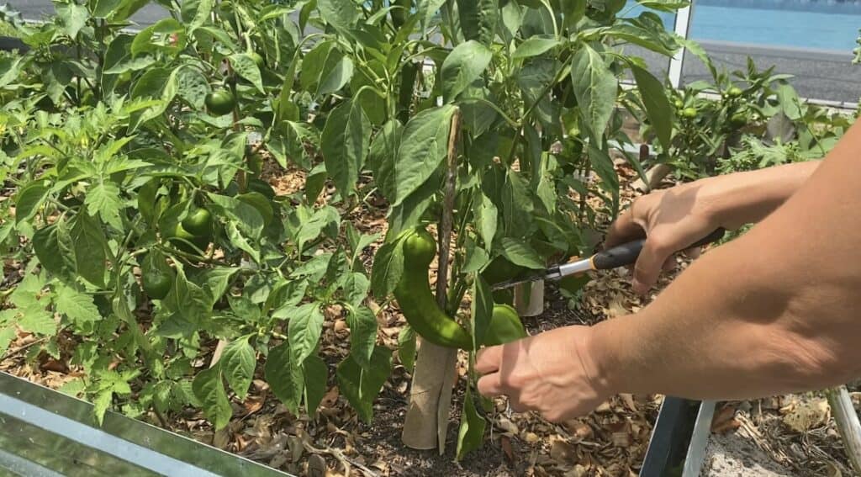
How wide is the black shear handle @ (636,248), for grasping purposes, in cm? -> Just about 2.0 centimeters.
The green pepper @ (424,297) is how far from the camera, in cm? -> Its depth is about 99.9 centimeters.
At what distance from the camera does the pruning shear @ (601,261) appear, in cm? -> The camera is 97.5 centimeters from the pruning shear @ (601,261).
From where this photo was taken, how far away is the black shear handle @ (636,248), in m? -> 0.977 meters or so.
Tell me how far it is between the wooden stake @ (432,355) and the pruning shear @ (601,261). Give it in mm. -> I get 216 millimeters.
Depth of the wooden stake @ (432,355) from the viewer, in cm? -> 109.3 centimeters from the camera.
